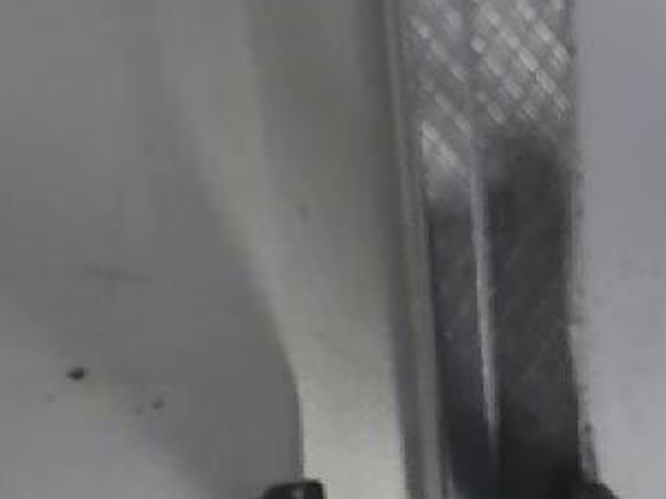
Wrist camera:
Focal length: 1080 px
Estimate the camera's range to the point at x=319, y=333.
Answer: approx. 11.9cm
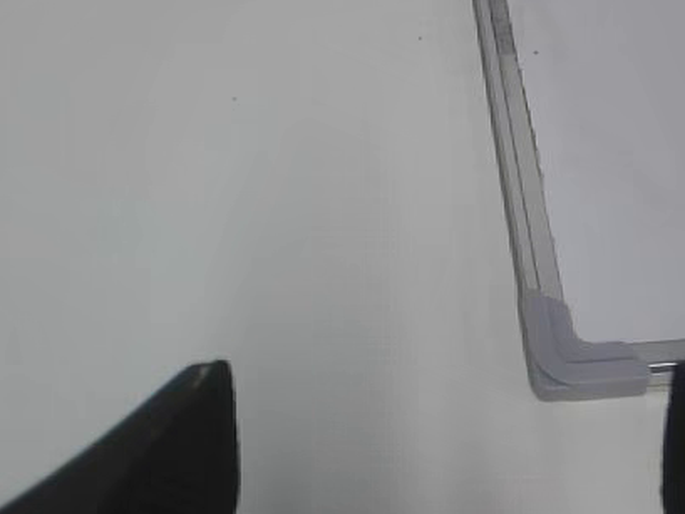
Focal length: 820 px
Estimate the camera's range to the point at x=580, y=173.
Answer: approx. 41.9cm
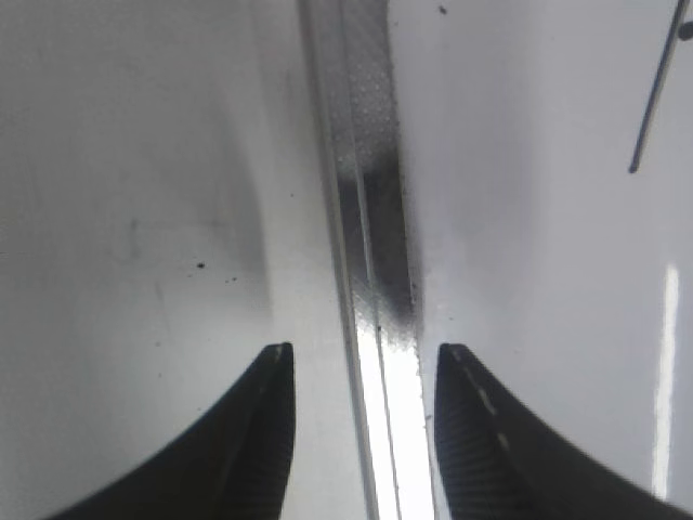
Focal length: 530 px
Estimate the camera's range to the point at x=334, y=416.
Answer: approx. 16.0cm
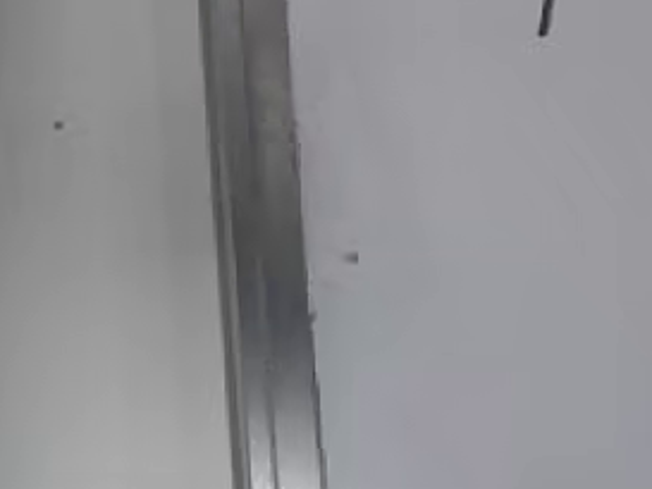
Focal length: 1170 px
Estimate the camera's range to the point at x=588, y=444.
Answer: approx. 29.0cm
